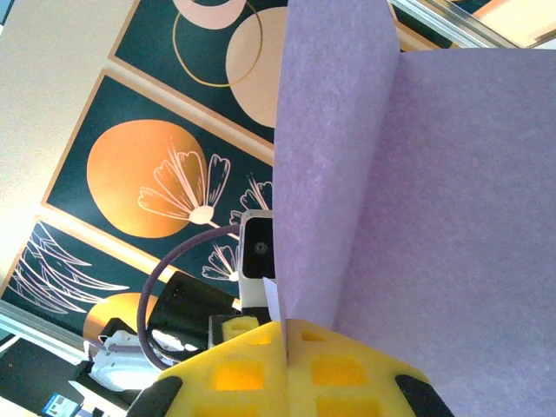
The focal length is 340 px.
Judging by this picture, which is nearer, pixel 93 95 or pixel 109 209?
pixel 93 95

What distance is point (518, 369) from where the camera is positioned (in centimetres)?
17.0

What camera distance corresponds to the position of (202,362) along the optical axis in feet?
0.226

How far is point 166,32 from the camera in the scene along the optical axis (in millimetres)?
676

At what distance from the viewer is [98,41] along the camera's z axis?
0.673 meters

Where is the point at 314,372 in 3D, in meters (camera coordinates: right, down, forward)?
(0.008, 0.032, 0.069)

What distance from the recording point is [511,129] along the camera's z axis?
17.9 centimetres

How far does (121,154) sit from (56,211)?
0.202 m

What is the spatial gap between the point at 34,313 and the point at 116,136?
0.478m

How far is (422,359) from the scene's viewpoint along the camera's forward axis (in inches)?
6.78

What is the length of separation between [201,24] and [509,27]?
1.969ft

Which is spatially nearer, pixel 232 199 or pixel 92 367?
pixel 92 367

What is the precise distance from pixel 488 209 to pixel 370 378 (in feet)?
0.492

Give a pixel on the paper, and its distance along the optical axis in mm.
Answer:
(434, 218), 178 mm

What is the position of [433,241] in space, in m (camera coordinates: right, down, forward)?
(0.080, 0.015, 0.177)

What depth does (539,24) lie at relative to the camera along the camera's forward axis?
615 millimetres

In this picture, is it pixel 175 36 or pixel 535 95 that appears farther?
pixel 175 36

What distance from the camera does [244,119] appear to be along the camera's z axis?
73.0 cm
